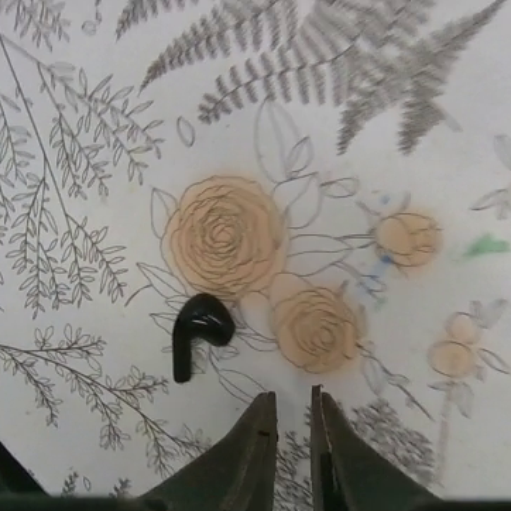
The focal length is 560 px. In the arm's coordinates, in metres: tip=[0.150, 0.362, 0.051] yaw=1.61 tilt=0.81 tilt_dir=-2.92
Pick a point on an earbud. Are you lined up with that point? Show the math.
Earbud: pixel (205, 318)
Going straight down, the gripper lands at: (311, 387)
Offset right in the picture ≈ -0.033 m
Offset up in the picture ≈ 0.022 m
Picture right, in the arm's axes = (cos(yaw), sin(yaw)) = (cos(1.61), sin(1.61)) = (-0.039, 0.999)
Picture up, in the arm's axes = (-sin(yaw), cos(yaw)) = (-0.999, -0.039)
Move = offset right × picture right + offset up × picture up = -0.033 × (-0.039, 0.999) + 0.022 × (-0.999, -0.039) = (-0.021, -0.034) m
Target = tip + move = (0.150, 0.362) + (-0.021, -0.034) = (0.129, 0.328) m
Distance to move = √((-0.021)² + (-0.034)²) = 0.040 m
Lined up (within 0.02 m)? 0.040 ≥ 0.02, so no
